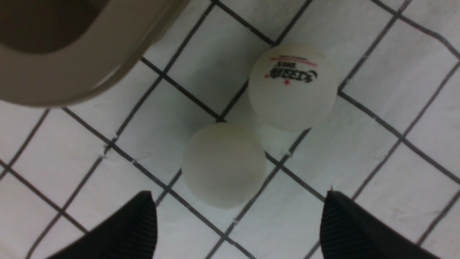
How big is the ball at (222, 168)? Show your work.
True size ≈ 4.0 cm
Opposite edges: (207, 203), (242, 126)
Size in the image = sqrt((242 - 207)^2 + (203 - 126)^2) = 85 px
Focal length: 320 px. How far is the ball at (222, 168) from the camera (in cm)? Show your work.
Distance from the camera = focal length * true size / size in the image = 320 * 4.0 / 85 = 15.1 cm
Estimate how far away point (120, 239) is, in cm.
8.6
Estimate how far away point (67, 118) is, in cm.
18.3
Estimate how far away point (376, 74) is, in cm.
16.6
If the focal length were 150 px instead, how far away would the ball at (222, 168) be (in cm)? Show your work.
Distance from the camera = focal length * true size / size in the image = 150 * 4.0 / 85 = 7.1 cm
